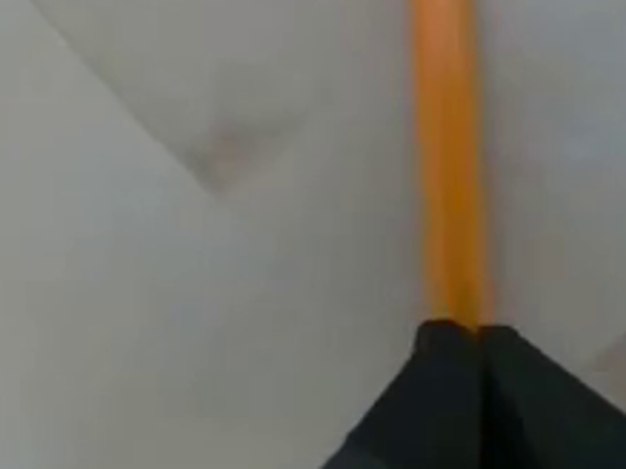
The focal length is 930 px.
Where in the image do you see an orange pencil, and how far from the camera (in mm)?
(441, 30), 107 mm

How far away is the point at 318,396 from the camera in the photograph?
0.11 meters

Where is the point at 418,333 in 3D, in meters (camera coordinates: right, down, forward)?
(0.013, 0.011, 0.108)

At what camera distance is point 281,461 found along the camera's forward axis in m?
0.12

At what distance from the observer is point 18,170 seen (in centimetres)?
11.7

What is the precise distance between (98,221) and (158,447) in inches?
1.14

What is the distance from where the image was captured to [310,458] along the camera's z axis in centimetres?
11.5

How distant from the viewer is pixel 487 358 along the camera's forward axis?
0.310ft

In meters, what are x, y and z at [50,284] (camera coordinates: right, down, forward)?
(-0.032, 0.006, 0.118)

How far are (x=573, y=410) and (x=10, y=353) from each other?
0.07m

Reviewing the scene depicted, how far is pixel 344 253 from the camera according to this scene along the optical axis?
112 mm

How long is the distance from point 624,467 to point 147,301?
0.07m

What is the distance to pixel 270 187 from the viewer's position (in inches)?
4.44

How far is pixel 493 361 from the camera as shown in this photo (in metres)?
0.09
